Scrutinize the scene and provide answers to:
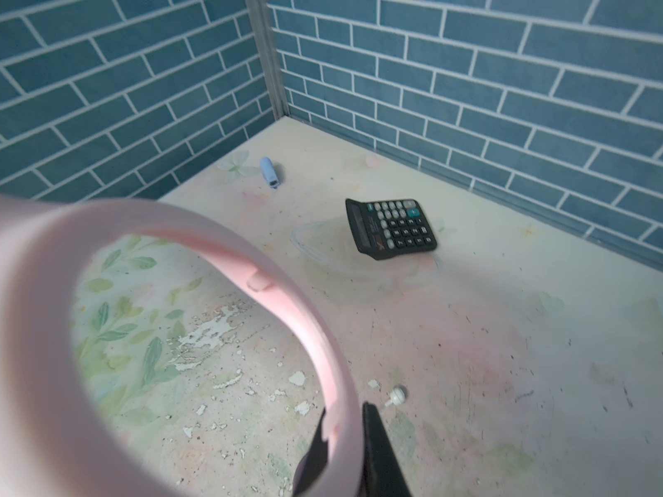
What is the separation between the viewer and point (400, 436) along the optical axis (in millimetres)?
322

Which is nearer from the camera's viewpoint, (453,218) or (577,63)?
(577,63)

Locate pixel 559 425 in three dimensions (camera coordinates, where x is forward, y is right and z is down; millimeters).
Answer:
(314, 272, 196)

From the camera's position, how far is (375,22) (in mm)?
524

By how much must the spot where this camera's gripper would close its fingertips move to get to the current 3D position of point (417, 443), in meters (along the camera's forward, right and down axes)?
(0.223, 0.096, 0.160)

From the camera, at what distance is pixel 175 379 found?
1.264 ft

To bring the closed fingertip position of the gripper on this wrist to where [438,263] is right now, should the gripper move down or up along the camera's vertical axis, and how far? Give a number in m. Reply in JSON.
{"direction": "up", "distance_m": 0.030}

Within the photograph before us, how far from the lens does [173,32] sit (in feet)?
1.840

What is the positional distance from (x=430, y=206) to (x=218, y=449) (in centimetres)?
49.8

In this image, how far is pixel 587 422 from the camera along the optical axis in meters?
0.313

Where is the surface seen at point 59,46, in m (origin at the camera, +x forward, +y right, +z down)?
(0.458, -0.416, -0.288)

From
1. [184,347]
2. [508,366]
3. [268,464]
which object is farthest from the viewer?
[184,347]

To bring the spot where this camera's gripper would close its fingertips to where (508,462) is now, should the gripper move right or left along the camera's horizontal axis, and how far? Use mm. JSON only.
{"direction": "right", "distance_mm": 195}

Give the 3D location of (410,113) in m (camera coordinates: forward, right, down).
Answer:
(0.587, 0.168, -0.263)

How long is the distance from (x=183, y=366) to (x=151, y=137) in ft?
1.496

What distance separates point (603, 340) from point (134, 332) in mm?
680

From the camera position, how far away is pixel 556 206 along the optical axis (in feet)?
1.629

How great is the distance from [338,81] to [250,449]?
673mm

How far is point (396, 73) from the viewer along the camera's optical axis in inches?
21.95

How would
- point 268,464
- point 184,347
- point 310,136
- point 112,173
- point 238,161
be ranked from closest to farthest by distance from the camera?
point 268,464
point 184,347
point 112,173
point 238,161
point 310,136

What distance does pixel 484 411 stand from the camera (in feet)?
1.081

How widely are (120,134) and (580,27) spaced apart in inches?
29.78

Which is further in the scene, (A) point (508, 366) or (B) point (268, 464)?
(A) point (508, 366)

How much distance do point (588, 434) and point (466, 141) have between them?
1.526 ft

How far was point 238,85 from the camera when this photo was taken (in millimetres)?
703

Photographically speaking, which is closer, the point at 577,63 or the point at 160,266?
the point at 577,63

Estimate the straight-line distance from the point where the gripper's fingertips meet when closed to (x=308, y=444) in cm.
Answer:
28.5
